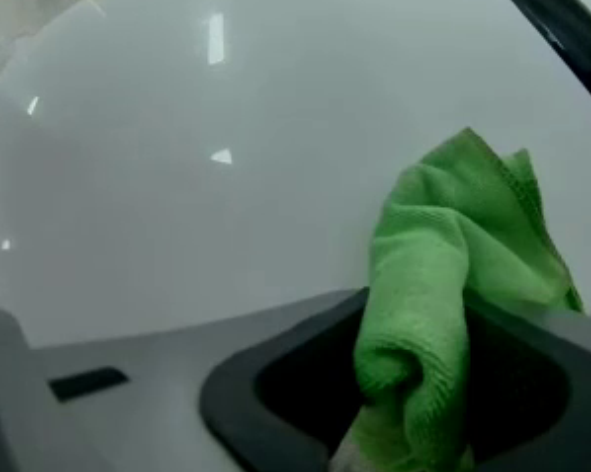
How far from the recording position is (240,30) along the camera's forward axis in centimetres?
16.4

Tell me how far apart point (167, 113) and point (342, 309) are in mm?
130

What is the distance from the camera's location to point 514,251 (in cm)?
9.4

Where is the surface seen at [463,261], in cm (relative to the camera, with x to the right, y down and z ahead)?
(5.7, 1.2, 9.6)

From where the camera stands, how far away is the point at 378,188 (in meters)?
0.127

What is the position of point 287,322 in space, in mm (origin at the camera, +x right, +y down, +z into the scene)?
(-3, 25, 93)

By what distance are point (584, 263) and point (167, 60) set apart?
0.255m

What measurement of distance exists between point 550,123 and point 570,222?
0.203 feet

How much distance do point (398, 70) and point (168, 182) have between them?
130 millimetres

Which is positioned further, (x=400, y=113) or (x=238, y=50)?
(x=238, y=50)

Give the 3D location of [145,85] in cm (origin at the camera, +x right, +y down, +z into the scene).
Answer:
(-9.0, -7.7, 16.1)

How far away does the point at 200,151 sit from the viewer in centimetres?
14.5

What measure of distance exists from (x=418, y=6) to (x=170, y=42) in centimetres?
16.5

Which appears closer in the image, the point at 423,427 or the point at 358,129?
the point at 423,427

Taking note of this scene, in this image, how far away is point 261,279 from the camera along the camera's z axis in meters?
0.127

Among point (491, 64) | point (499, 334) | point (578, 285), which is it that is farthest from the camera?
point (491, 64)

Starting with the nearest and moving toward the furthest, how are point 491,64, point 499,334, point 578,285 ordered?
point 499,334 < point 578,285 < point 491,64

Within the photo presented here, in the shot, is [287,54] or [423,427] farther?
[287,54]

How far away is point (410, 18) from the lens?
0.149m

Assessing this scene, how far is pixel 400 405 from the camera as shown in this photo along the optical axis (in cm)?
9.3

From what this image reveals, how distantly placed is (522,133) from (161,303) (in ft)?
0.625

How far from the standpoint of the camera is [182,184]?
14.2cm

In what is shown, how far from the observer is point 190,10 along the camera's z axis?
0.577ft
